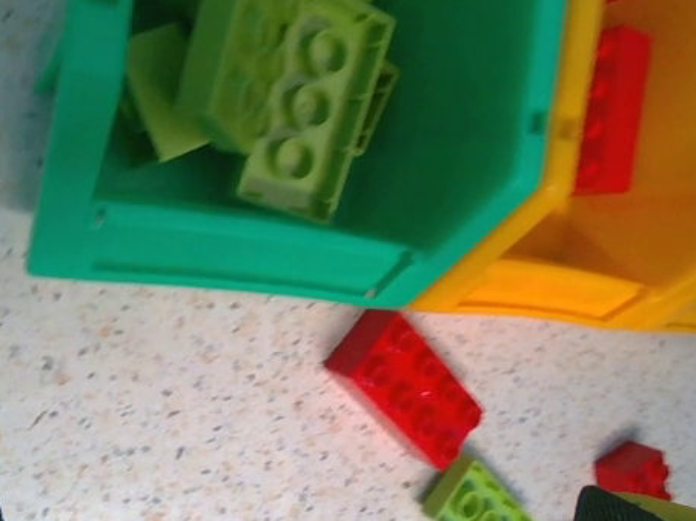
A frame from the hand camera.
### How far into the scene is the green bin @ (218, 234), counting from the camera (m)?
About 0.156 m from the camera.

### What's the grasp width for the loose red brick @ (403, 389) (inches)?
Probably around 1.3 in.

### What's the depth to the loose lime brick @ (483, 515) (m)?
Its depth is about 0.261 m.

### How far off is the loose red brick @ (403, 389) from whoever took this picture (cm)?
The loose red brick @ (403, 389) sits about 22.2 cm away.

